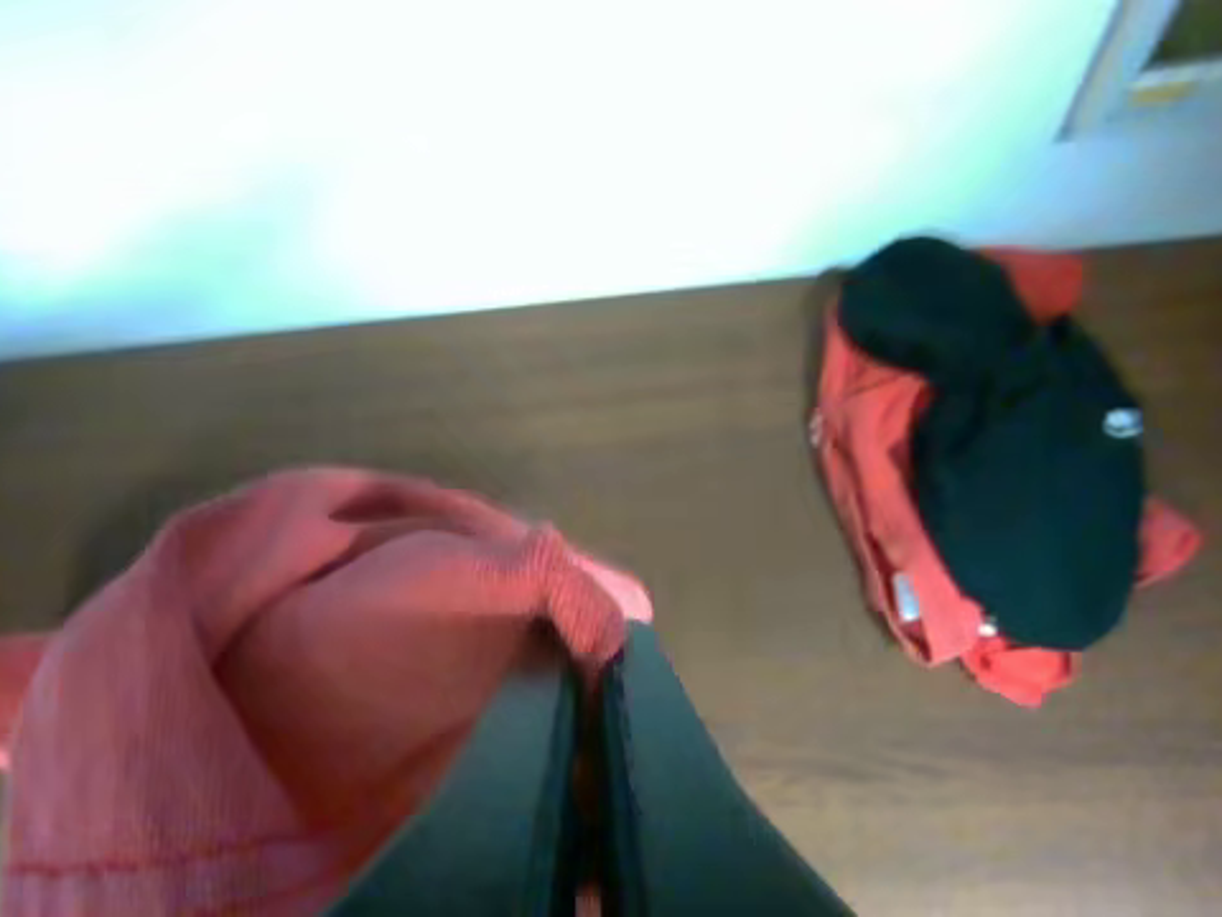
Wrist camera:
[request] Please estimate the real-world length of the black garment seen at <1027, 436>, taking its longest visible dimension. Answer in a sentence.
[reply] The maximum extent of the black garment seen at <1027, 436> is roughly 33.4 centimeters.
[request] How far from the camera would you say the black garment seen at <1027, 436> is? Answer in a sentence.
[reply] Relative to the camera, the black garment seen at <1027, 436> sits at a depth of 56.4 centimeters.
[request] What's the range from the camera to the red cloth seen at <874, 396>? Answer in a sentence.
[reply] The range from the camera to the red cloth seen at <874, 396> is 63.0 centimeters.
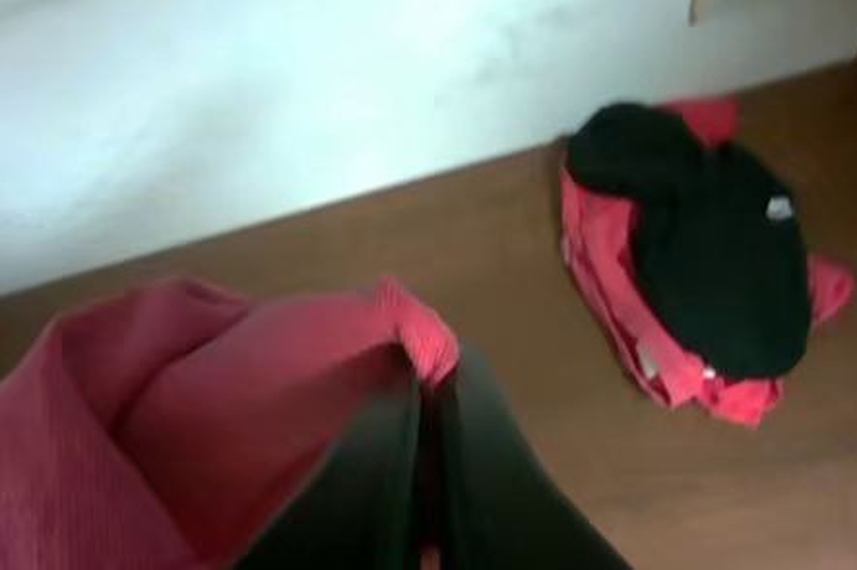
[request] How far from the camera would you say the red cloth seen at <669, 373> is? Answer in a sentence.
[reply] Relative to the camera, the red cloth seen at <669, 373> sits at a depth of 56.2 centimeters.
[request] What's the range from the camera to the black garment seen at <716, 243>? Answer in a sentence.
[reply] The range from the camera to the black garment seen at <716, 243> is 59.5 centimeters.
